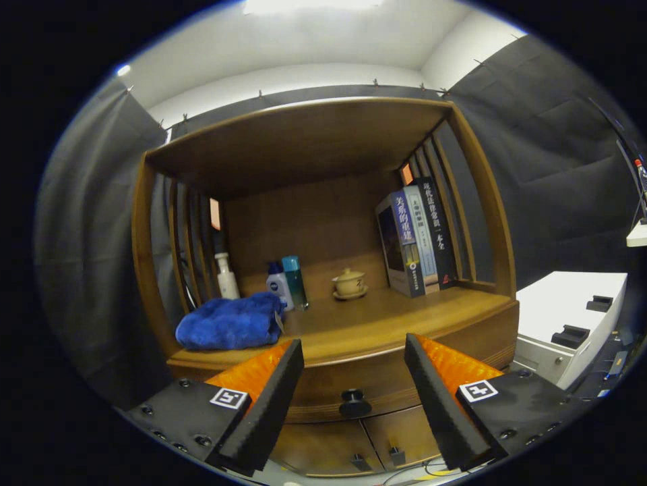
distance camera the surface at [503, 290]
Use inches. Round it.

11

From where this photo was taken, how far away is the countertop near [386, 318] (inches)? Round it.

14

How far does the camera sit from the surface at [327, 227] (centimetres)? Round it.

64

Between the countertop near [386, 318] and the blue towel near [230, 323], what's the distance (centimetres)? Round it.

26

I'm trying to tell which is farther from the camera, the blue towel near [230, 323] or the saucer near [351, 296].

saucer

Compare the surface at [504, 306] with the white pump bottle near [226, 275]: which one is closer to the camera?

surface at [504, 306]

